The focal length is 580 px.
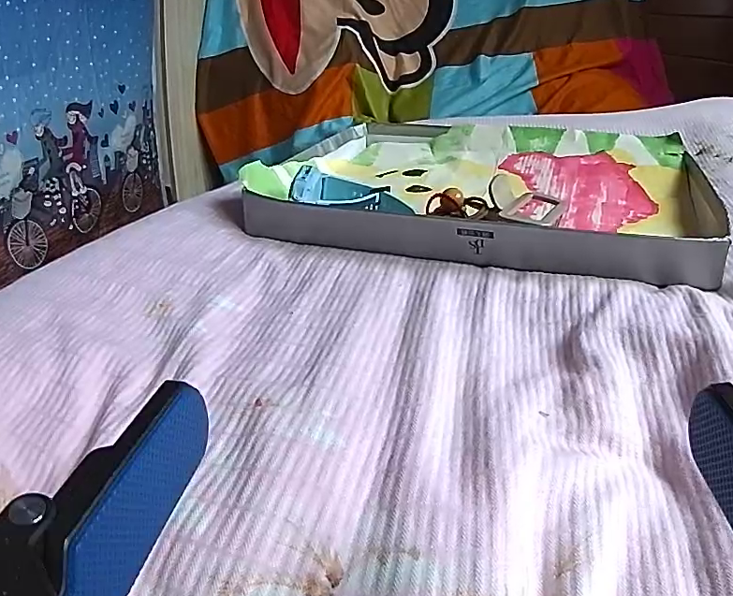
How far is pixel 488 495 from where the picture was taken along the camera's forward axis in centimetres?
18.9

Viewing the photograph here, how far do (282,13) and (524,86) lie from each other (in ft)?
2.283

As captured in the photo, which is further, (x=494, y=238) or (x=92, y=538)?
(x=494, y=238)

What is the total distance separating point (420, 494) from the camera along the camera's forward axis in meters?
0.191

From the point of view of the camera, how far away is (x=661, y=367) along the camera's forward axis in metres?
0.250

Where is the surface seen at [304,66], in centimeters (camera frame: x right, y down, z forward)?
(-17.4, -59.7, 141.8)

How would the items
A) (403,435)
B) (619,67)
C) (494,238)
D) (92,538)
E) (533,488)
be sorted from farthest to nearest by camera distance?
(619,67), (494,238), (403,435), (533,488), (92,538)

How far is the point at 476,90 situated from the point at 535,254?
1.177 m

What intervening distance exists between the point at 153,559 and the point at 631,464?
7.01 inches

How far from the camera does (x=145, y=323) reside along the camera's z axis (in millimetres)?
300

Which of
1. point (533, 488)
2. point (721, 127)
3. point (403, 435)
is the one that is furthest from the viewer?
point (721, 127)

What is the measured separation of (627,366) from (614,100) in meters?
1.214

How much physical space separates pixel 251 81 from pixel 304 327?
1343 millimetres

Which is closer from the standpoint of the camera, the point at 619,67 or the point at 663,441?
the point at 663,441

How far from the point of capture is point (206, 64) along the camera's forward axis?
148.7cm

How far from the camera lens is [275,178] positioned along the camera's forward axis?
1.541ft

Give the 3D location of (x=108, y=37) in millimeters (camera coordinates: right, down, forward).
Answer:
(-571, -525, 1049)

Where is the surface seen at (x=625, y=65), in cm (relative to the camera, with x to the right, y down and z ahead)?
(70.7, -63.5, 137.4)

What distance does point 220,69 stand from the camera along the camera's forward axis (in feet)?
4.873

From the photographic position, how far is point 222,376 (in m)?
0.260

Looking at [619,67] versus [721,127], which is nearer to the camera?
[721,127]

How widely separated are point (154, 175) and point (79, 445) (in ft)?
4.126

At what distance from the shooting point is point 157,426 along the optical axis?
0.099 meters
